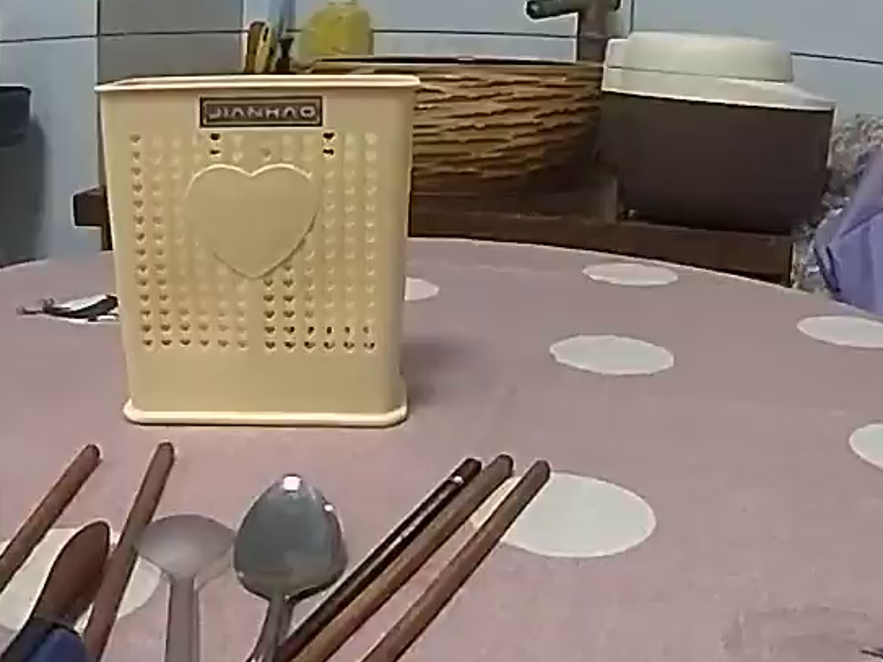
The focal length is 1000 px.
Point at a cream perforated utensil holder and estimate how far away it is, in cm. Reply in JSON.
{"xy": [260, 199], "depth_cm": 41.6}
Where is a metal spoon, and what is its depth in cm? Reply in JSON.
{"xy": [288, 537], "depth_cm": 32.3}
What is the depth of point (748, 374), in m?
0.543
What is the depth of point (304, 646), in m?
0.281
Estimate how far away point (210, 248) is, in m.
0.421
